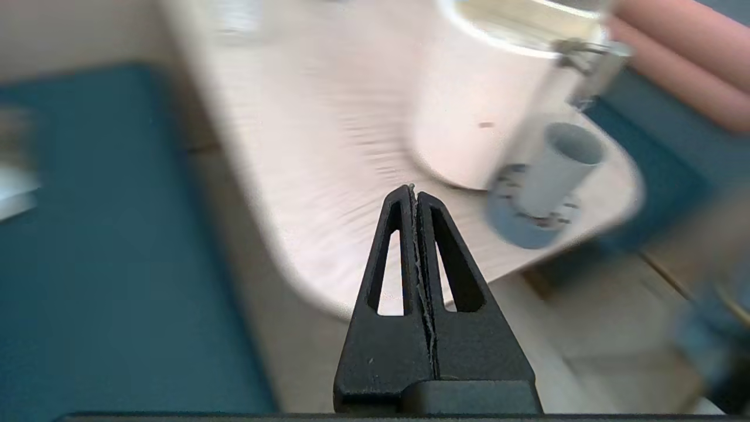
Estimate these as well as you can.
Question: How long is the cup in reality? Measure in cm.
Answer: around 13cm

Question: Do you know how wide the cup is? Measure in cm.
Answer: around 7cm

